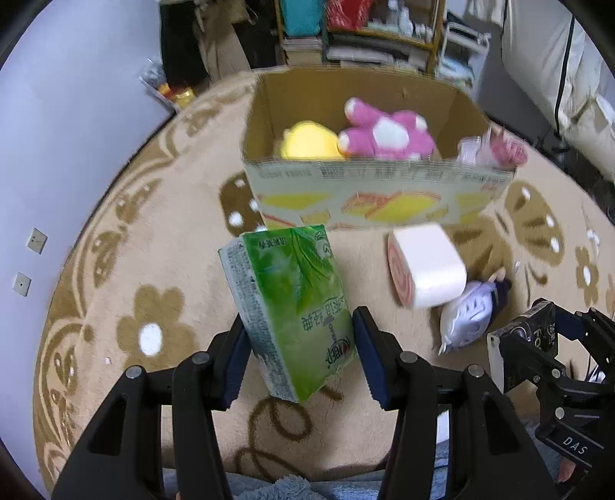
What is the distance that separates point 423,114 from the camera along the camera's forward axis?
9.68 inches

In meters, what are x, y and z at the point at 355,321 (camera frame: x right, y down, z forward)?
(0.025, 0.035, 0.112)

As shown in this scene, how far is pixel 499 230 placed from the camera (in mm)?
241

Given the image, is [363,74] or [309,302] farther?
[363,74]

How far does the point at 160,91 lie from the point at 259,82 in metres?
1.017

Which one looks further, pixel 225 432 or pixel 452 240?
pixel 452 240

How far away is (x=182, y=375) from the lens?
64 millimetres

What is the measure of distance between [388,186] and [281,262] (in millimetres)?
121

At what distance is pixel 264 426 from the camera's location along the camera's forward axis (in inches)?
6.81

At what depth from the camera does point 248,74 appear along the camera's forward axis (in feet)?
1.528

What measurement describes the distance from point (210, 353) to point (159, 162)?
1.243 ft

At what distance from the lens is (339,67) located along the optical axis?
19.6 centimetres

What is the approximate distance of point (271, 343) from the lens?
0.086 metres

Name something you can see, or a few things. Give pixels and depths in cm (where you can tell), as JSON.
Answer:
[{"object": "yellow plush", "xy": [307, 142], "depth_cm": 22.2}, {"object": "white wall", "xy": [57, 134]}, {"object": "cardboard box", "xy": [368, 192], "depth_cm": 18.2}, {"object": "pink plush", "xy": [384, 130], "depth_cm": 22.5}, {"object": "green tissue pack", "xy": [288, 307], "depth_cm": 9.2}]

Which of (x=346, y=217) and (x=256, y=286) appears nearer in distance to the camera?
(x=256, y=286)

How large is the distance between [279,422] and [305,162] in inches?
8.53

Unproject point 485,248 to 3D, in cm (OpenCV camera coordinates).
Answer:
(22.6, -0.4, 23.3)

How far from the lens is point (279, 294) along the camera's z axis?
9.1 cm
